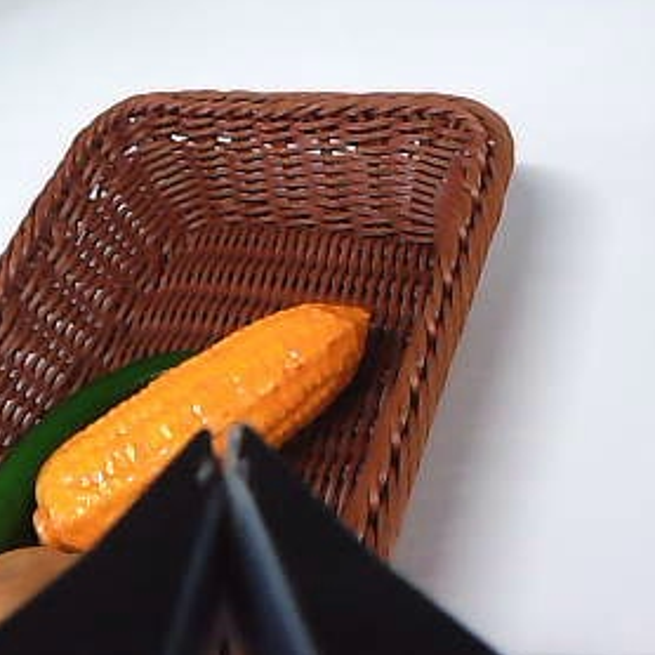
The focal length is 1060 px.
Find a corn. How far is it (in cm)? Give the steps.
Pixel: (272, 373)
Edge pixels: (35, 515), (367, 326)
Apparent span = √((367 - 35)² + (515 - 326)²) = 382 px
Physical span ≈ 13.3 cm
Distance = focal length × physical span / apparent span = 1060 × 13.3 / 382 = 36.9 cm
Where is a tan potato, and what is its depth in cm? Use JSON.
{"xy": [15, 573], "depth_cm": 33.6}
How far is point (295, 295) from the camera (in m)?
0.442
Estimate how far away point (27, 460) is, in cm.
39.0
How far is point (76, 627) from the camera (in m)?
0.083
